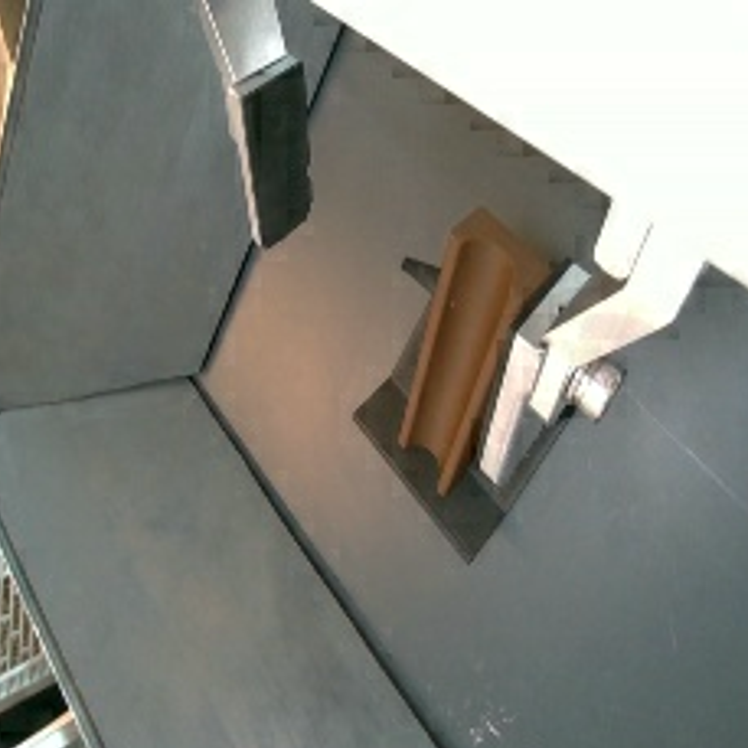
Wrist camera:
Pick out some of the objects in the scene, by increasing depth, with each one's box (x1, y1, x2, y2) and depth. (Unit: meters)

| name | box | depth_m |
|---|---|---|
| brown half-pipe block | [398, 209, 549, 496] | 0.271 |
| black plastic base | [353, 258, 572, 562] | 0.368 |

